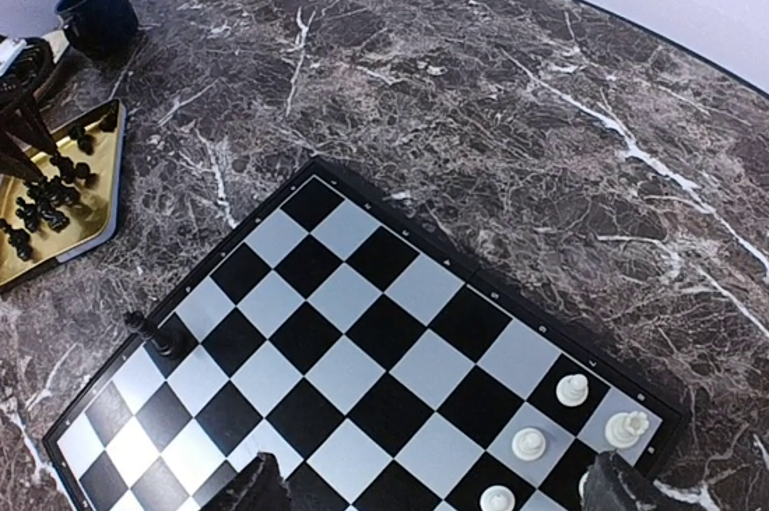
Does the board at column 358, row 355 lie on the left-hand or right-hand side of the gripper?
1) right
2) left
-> 2) left
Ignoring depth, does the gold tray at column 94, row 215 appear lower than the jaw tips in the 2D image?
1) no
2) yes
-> 1) no
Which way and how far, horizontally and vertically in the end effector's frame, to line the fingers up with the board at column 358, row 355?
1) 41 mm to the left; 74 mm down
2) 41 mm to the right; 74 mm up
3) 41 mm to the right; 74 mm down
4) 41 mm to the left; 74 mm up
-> 1) 41 mm to the left; 74 mm down
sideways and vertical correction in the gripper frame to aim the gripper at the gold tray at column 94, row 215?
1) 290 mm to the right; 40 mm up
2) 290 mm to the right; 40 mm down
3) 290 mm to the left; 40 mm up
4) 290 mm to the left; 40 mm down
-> 4) 290 mm to the left; 40 mm down
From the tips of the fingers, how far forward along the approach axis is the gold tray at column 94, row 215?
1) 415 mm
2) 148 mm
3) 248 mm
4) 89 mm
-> 3) 248 mm
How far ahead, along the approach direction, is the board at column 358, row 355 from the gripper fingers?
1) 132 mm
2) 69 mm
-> 1) 132 mm
